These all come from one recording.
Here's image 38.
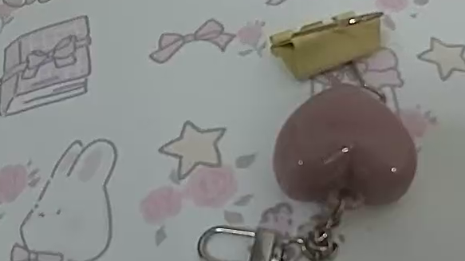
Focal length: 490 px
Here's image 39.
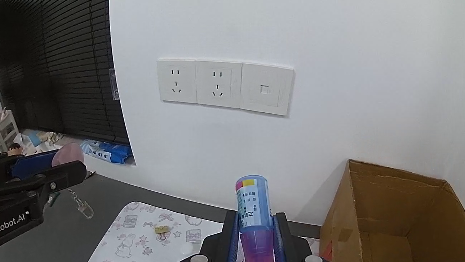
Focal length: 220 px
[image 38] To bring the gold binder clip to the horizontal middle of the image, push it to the left.
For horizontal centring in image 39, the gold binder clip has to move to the right.
